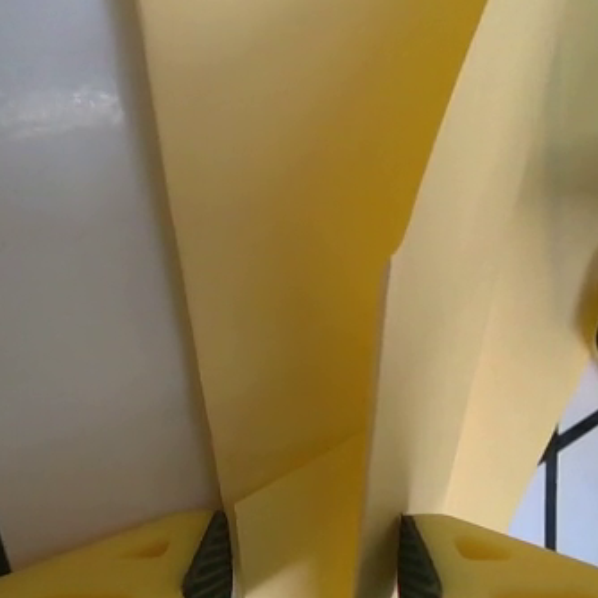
State the up/down offset of the paper located at x=308, y=122 from the gripper's pointing line in the end effector's frame. [inches] Use signs: + is up. 2.0
Forward gap along the approach axis between gripper tips and the paper located at x=308, y=122 in inches? 0.9
